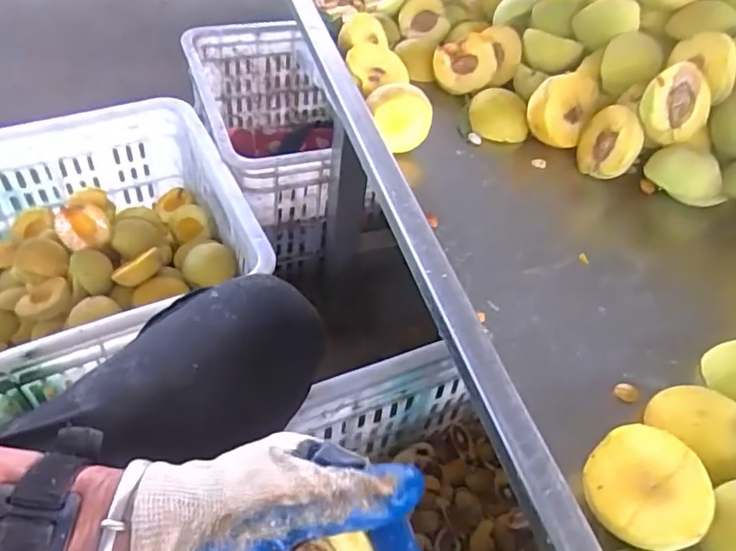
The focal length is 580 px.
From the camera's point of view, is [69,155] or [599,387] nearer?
[599,387]

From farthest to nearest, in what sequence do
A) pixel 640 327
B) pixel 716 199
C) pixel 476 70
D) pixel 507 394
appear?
pixel 476 70, pixel 716 199, pixel 640 327, pixel 507 394

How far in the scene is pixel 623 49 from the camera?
21.56 inches

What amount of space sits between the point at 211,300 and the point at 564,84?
1.203 ft

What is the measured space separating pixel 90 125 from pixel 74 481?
63.3 cm

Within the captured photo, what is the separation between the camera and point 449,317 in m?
0.354

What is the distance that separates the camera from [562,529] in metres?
0.282

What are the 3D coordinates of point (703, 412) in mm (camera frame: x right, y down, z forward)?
(194, 79, 347)

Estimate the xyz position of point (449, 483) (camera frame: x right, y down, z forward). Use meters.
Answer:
(0.089, 0.231, 0.655)

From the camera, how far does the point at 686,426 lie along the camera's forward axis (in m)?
0.347

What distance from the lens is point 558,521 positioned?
0.285 m

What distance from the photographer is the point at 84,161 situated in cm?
78.3

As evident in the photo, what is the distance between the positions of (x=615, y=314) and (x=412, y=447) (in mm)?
315

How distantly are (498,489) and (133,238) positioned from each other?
545mm

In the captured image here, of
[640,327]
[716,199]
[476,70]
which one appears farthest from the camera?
[476,70]

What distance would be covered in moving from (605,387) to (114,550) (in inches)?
12.17

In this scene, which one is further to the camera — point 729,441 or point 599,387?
point 599,387

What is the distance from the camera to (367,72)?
553 mm

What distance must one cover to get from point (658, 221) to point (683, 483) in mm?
297

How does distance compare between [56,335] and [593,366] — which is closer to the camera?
[593,366]

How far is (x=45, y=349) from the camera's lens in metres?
0.513

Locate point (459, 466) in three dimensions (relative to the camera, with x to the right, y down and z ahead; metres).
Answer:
(0.103, 0.217, 0.672)

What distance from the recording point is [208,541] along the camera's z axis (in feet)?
0.777
